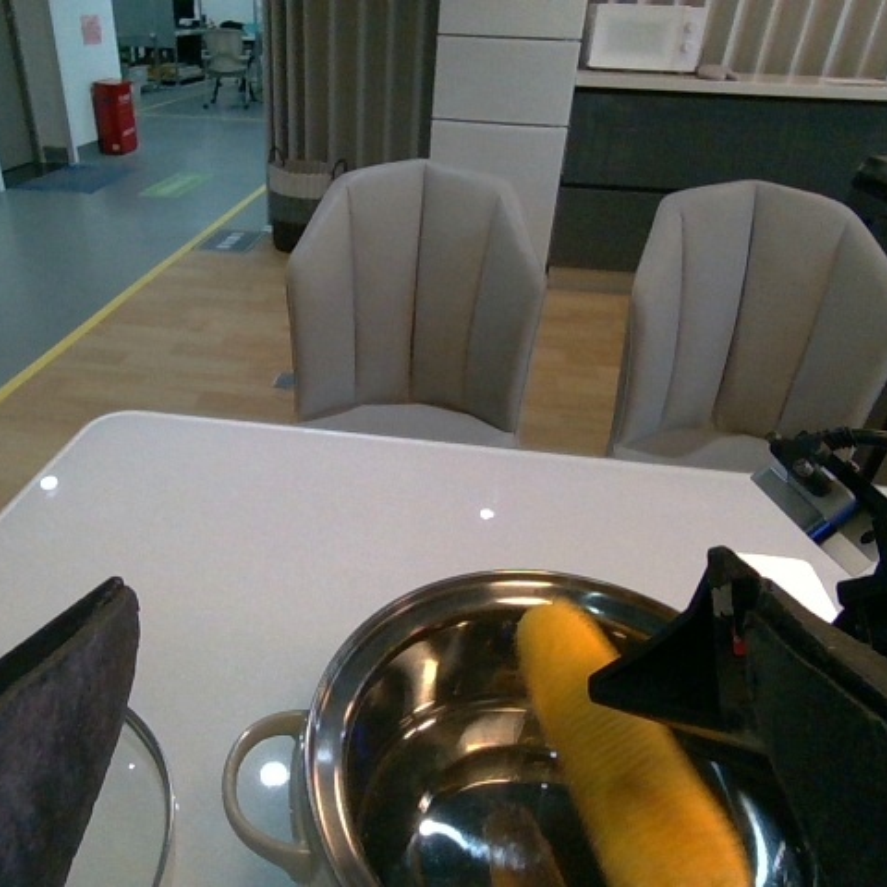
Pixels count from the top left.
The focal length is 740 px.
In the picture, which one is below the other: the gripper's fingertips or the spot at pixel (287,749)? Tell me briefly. In the picture, the spot at pixel (287,749) is below the gripper's fingertips.
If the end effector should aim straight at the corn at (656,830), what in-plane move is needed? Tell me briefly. Go 0.098m right and 0.188m down.
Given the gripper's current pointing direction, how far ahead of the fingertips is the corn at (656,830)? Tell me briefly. That'd be 0.087m.
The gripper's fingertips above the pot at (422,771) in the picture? Yes.
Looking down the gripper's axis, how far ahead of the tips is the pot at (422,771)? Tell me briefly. Around 0.183m to go.
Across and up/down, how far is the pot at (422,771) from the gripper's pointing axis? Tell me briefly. Shift 0.021m right and 0.282m down.
